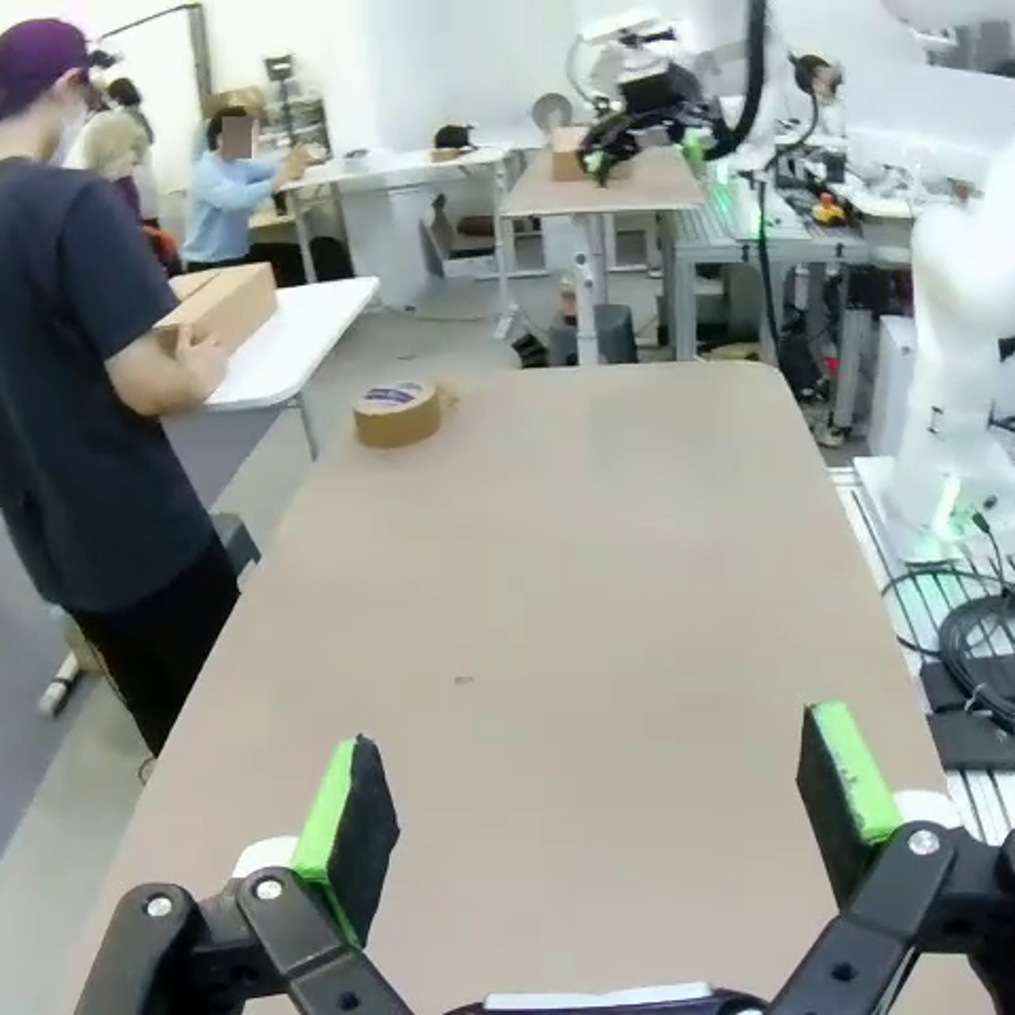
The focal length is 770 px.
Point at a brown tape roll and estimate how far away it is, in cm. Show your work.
Position in the image: (398, 413)
Endpoints: (354, 414), (443, 414)
Apparent size = 443 - 354 = 89 px
Physical size ≈ 11.0 cm
Distance = focal length · physical size / apparent size = 770 · 11.0 / 89 = 95.2 cm
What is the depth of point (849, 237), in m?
2.154
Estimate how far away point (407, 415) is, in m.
0.908
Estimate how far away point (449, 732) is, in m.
0.554
